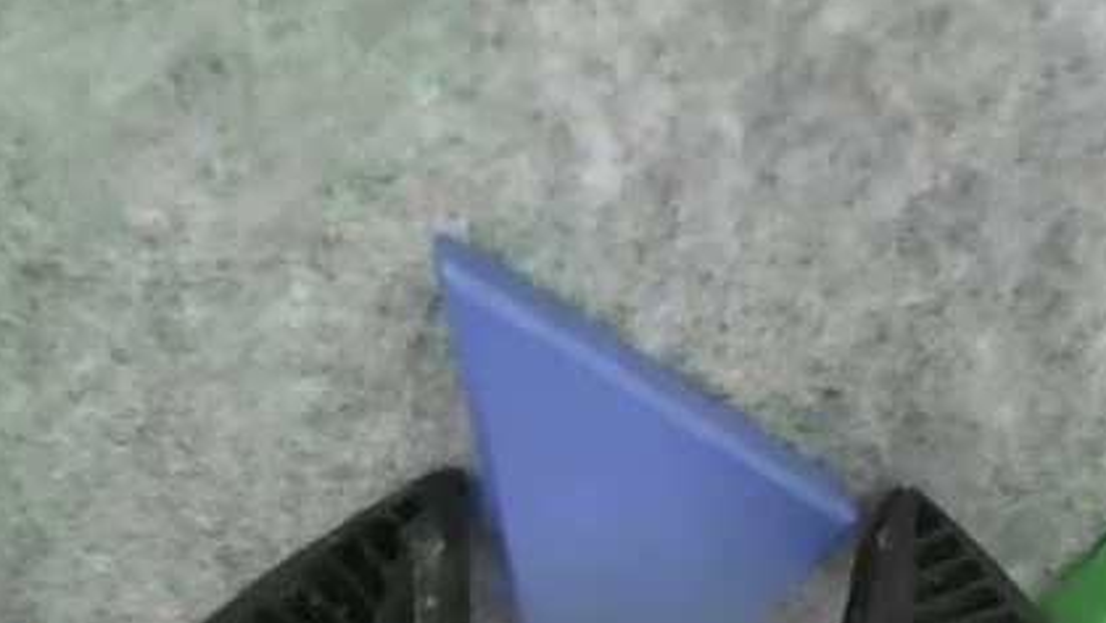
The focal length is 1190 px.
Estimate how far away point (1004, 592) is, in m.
0.103
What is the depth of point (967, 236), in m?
0.108
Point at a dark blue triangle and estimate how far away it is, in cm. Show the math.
Position in the image: (613, 500)
Edge pixels: (498, 531), (807, 461)
Span in pixels = sqrt((807 - 498)**2 + (531 - 461)**2) = 317 px
Actual span ~ 3.0 cm
Distance = focal length * actual span / span in pixels = 1190 * 3.0 / 317 = 11.3 cm
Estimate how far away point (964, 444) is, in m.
0.117
